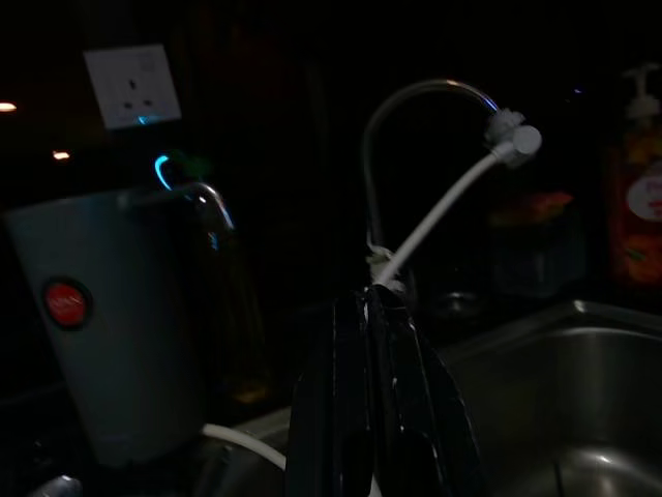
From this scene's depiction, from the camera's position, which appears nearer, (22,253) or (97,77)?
(22,253)

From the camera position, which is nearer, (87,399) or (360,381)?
(360,381)

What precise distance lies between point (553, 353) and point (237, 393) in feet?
1.27

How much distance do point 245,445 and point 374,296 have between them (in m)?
0.37

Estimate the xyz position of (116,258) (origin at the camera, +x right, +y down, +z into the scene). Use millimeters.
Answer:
(-177, 11, 346)

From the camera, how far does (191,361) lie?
0.41 meters

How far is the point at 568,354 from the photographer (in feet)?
1.70

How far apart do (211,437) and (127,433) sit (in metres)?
0.08

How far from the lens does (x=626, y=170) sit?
527 mm

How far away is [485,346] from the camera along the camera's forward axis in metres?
0.51

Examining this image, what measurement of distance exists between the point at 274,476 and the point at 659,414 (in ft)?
1.43

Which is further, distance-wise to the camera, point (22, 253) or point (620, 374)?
point (620, 374)

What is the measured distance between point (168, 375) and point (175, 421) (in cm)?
4.5

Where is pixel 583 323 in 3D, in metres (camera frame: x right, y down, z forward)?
(0.325, 0.101, 0.533)

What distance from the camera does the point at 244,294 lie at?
0.44m

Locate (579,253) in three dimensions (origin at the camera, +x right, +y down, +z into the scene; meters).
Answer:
(0.362, 0.011, 0.605)

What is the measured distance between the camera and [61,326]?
34.5 centimetres

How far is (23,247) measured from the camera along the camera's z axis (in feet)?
1.11

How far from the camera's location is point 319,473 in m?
0.06

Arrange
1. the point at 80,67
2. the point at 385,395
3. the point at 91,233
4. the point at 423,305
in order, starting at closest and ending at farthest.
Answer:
the point at 385,395
the point at 91,233
the point at 80,67
the point at 423,305

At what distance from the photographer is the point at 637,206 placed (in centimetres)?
52.8

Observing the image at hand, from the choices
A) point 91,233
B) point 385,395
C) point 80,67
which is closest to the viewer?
point 385,395

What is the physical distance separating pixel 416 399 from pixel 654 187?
23.80 inches
